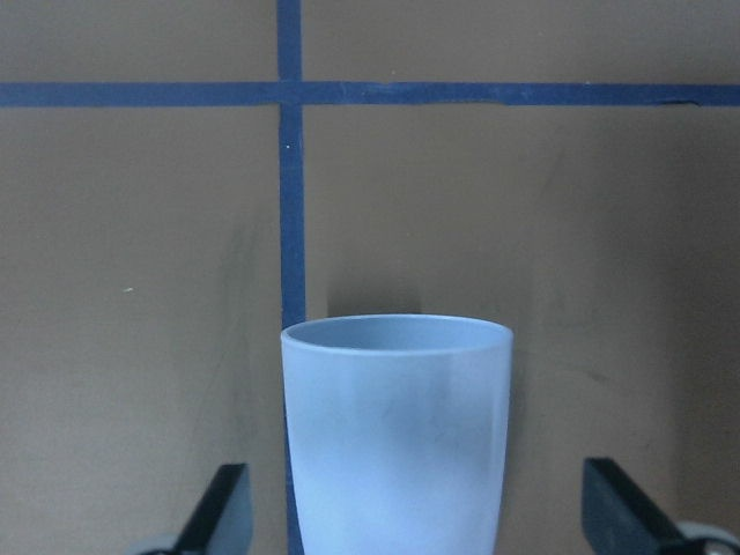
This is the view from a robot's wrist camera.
[request] How far am I from the cup, measured at the fingertips?
[reply] That's about 1.1 inches.
